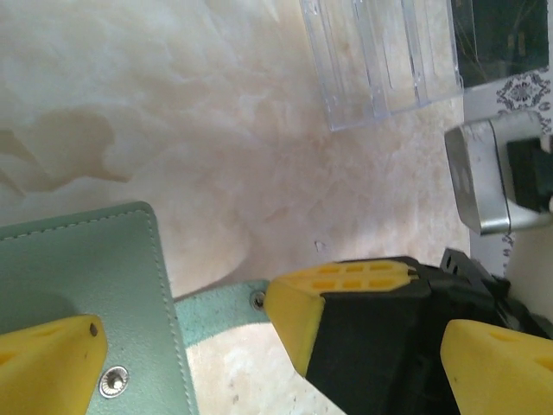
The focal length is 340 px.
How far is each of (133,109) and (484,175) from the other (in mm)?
132

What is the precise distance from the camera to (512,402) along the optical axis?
0.224ft

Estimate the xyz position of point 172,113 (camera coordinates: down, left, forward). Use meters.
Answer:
(-0.042, 0.042, 0.146)

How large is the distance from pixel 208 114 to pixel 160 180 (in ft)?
0.136

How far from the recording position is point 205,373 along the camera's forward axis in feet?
0.515

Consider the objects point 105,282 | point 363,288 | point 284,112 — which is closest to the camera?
point 105,282

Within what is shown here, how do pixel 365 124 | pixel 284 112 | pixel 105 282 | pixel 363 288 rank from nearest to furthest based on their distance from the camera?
pixel 105 282, pixel 363 288, pixel 284 112, pixel 365 124

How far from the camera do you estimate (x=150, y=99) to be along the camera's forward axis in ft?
0.455

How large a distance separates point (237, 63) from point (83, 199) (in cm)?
10.3

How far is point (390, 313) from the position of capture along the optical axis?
11.6 cm

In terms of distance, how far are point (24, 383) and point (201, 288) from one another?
0.093 metres

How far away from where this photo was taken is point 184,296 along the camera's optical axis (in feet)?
0.490

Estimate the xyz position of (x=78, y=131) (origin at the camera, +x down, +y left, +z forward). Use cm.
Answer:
(-2.8, 6.8, 11.8)

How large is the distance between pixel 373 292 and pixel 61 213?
0.367 ft

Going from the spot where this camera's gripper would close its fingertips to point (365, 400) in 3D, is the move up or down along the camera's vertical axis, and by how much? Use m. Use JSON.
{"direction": "down", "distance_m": 0.035}

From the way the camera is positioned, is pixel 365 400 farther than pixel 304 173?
No

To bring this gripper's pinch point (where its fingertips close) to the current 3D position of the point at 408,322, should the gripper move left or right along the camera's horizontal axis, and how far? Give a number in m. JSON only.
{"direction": "right", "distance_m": 0.046}

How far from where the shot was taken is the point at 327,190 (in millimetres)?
236

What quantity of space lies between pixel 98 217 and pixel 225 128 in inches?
3.20

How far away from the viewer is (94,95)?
0.122 m

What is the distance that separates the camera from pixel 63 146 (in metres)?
0.115

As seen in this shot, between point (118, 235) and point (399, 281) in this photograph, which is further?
point (399, 281)

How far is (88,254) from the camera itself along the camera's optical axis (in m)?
0.104

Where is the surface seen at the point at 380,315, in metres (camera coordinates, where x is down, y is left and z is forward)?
(0.036, -0.038, 0.117)

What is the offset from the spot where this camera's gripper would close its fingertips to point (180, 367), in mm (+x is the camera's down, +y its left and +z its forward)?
(23, 34, 29)

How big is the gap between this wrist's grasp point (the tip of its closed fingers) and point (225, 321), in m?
0.072
